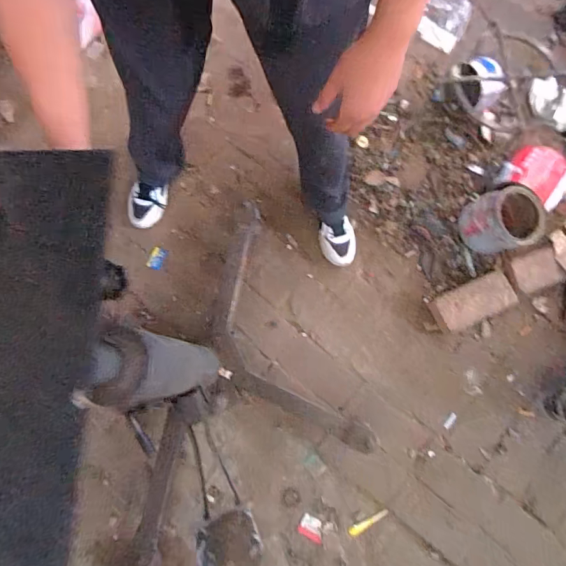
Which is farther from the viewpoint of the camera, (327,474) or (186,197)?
(186,197)

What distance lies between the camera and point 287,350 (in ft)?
3.76

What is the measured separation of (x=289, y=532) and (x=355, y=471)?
0.772 feet

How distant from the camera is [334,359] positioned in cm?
114.1

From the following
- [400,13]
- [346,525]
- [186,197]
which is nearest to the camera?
[400,13]

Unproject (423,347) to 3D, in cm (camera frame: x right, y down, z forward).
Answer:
(40.9, 18.6, 114.8)

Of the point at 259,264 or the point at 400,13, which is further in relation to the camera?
the point at 259,264

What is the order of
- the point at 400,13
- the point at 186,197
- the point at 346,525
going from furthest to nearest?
the point at 186,197 → the point at 346,525 → the point at 400,13

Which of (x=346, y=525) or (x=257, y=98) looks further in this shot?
(x=257, y=98)

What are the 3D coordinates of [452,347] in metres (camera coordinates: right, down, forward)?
(0.492, 0.188, 1.146)

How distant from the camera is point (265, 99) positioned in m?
1.27

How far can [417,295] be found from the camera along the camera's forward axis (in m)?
1.18

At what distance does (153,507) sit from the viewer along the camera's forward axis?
0.98 m

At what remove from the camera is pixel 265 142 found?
4.085ft

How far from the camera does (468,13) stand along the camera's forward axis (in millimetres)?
1284

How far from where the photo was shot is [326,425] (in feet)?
3.57

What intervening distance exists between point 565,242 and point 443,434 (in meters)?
0.67

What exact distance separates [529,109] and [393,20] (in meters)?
1.19

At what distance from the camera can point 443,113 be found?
1.28m

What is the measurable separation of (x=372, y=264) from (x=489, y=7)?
3.544 feet

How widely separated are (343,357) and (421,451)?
328 mm

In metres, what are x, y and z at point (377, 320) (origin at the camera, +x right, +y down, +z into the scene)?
(0.279, 0.113, 1.170)

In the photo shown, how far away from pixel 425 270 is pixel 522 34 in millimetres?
985
